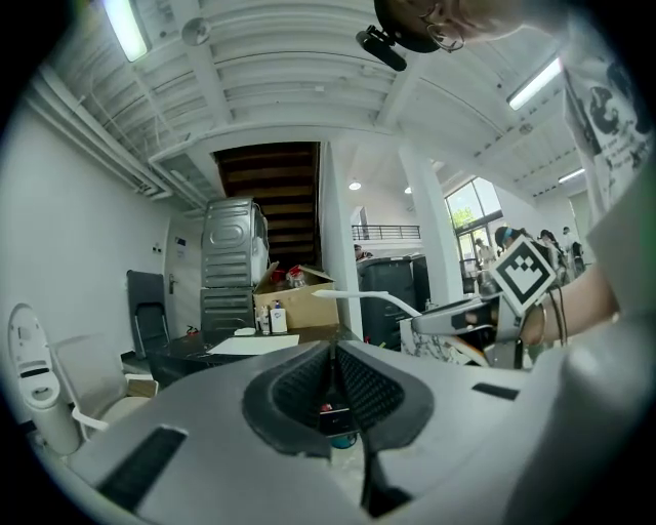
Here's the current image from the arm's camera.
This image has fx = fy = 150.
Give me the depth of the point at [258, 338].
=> 30.1 in
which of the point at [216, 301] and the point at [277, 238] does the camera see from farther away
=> the point at [277, 238]
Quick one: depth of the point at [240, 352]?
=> 22.7 in
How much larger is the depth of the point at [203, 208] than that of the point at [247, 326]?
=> 46.5 in
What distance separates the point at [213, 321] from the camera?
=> 42.8 in
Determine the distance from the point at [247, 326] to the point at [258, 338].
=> 18.8 in
